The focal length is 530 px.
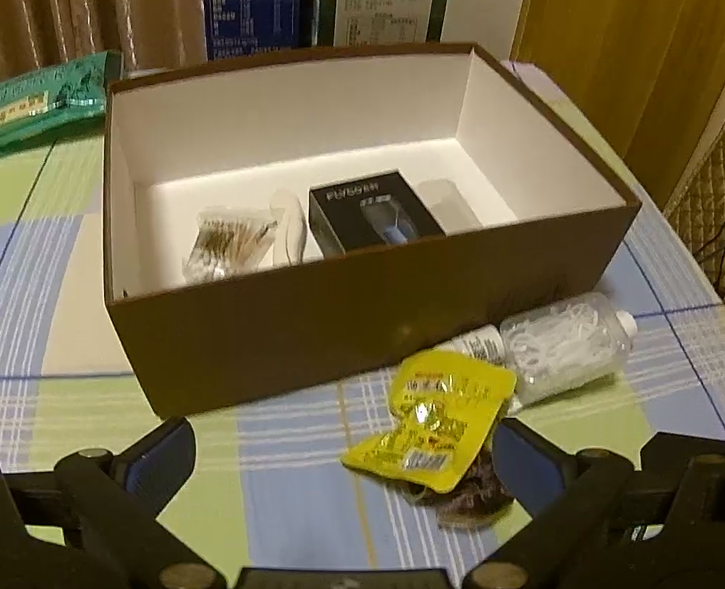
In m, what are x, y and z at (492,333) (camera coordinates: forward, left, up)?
(0.349, -0.087, -0.026)

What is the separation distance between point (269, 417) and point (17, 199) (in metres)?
0.336

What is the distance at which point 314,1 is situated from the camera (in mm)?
432

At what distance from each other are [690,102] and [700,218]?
0.218 metres

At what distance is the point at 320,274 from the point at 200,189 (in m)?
0.243

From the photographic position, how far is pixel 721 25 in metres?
0.681

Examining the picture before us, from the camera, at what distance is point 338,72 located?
0.432m

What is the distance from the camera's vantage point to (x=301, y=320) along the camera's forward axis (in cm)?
28.3

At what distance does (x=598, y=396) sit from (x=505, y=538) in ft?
0.433

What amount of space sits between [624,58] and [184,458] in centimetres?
85.6

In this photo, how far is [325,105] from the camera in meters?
0.453

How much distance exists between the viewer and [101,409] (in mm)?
312

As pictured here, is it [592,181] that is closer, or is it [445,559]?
[445,559]

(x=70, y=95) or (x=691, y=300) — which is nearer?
(x=691, y=300)

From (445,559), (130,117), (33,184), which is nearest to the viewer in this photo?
(445,559)

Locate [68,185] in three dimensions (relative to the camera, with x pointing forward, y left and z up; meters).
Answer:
(0.446, 0.281, 0.105)

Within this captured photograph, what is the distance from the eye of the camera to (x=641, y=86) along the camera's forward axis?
2.509 feet

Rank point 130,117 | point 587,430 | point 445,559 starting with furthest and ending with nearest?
point 130,117, point 587,430, point 445,559

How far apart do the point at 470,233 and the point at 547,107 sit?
0.602 feet

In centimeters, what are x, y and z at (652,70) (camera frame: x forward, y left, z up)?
(73.9, -48.9, 37.5)

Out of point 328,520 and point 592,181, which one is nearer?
point 328,520

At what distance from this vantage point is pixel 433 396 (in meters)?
0.314

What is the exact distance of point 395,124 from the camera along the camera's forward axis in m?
0.495
